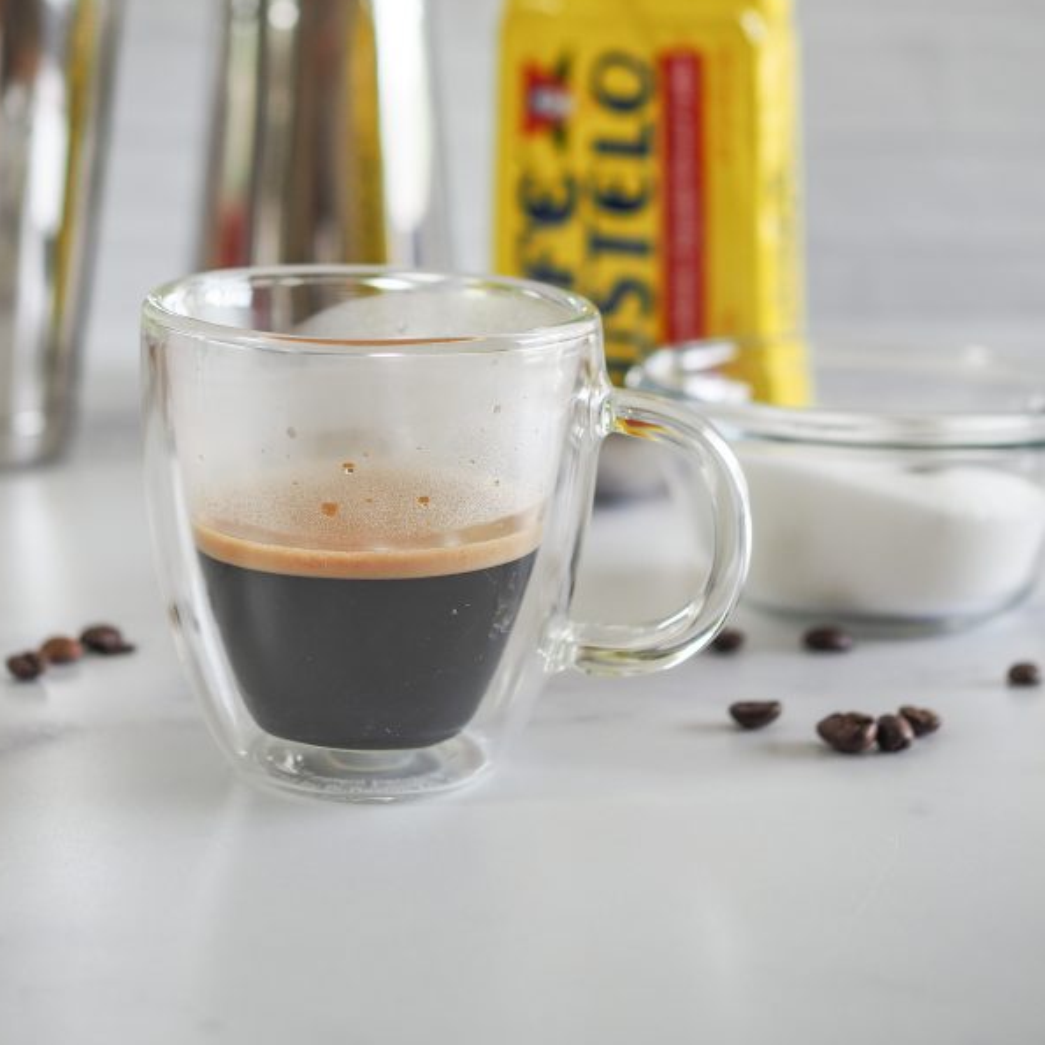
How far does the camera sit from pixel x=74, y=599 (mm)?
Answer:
682 mm
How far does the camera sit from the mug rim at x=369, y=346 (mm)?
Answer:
556 mm
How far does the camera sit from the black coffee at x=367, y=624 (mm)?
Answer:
559 mm
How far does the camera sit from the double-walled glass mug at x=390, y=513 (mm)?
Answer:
559 mm
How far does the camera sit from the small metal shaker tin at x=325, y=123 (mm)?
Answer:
790 mm
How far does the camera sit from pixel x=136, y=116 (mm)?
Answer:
966 mm
